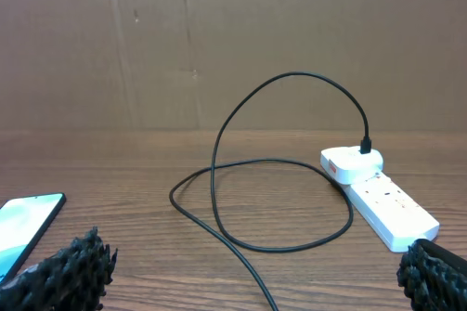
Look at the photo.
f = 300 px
Tell me which way, left or right, the TCP should go for the phone. Use a full sentence.
In the photo, the phone is found to the left of the gripper.
What's the forward offset of the phone from the fingertips along the tool axis? (in cm) No need to be exact. Use a full sentence.
Only counting the approach direction, the phone is forward of the fingertip plane by 19 cm.
